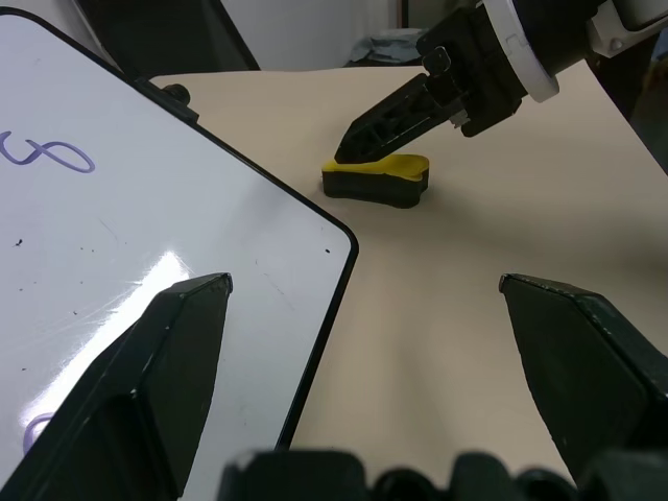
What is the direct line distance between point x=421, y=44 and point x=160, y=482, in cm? 22.0 cm.
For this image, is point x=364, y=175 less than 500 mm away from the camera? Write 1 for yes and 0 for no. 1
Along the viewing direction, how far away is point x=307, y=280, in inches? 7.3 in.
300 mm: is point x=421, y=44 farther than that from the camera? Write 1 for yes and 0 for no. 0
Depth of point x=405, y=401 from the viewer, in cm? 16.3 cm.
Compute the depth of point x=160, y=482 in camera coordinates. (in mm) 67 mm.
